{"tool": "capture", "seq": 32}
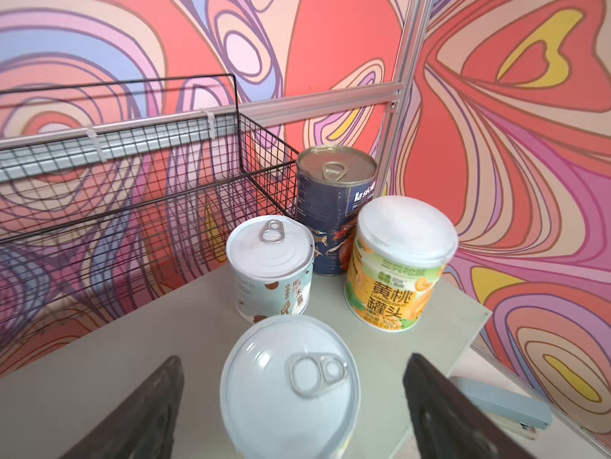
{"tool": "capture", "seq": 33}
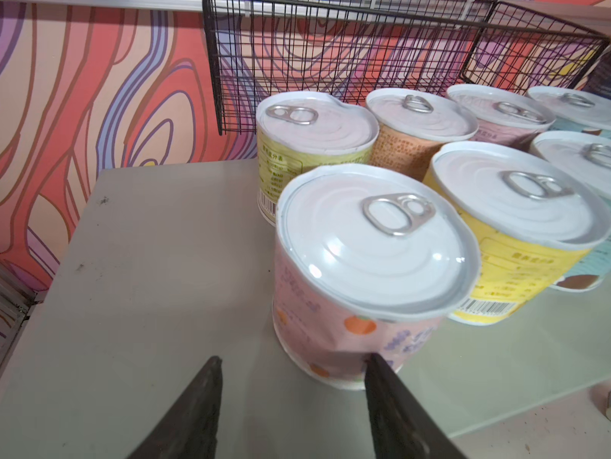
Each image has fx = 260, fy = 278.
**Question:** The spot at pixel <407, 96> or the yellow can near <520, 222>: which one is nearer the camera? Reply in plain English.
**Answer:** Pretty sure it's the yellow can near <520, 222>.

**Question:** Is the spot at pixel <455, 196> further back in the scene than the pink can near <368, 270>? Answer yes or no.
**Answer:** yes

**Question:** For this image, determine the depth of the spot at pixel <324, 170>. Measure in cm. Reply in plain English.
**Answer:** 11.1 cm from the camera.

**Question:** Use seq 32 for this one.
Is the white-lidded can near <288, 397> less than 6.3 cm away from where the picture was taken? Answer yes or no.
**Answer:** no

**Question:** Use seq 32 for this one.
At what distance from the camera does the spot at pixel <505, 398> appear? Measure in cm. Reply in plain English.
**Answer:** It's roughly 48.2 cm from the lens.

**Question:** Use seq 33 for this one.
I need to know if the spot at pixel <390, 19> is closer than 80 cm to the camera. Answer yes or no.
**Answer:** yes

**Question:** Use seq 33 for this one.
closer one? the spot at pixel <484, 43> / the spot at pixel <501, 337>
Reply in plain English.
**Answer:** I'd say the spot at pixel <501, 337>.

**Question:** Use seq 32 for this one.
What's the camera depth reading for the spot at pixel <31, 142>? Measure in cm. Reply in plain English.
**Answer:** Roughly 23.9 cm.

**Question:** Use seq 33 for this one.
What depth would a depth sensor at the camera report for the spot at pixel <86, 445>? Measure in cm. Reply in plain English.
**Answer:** The depth is 9.4 cm.

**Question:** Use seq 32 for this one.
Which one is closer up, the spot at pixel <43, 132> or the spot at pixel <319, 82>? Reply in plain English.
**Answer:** Should be the spot at pixel <43, 132>.

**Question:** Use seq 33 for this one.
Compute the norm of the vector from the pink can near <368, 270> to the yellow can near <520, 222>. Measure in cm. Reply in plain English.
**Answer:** 7.9 cm or so.

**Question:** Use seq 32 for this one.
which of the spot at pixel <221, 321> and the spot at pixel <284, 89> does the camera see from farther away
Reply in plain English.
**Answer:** The spot at pixel <284, 89> is deeper.

